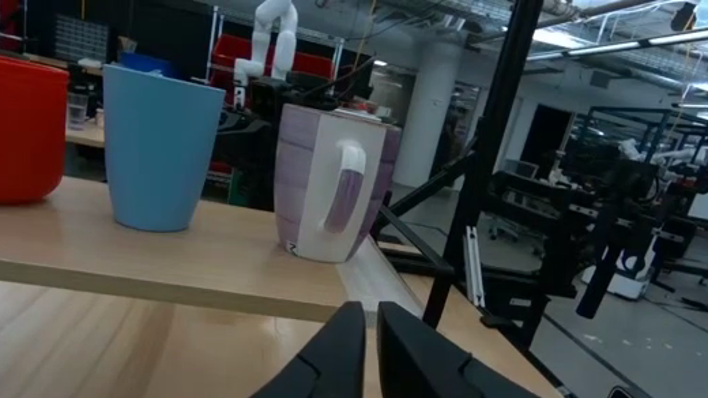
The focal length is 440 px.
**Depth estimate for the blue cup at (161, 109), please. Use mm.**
about 284 millimetres

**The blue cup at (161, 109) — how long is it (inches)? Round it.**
about 4 inches

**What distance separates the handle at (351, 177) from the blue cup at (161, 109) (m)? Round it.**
about 0.13 metres

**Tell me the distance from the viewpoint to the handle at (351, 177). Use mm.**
about 285 millimetres

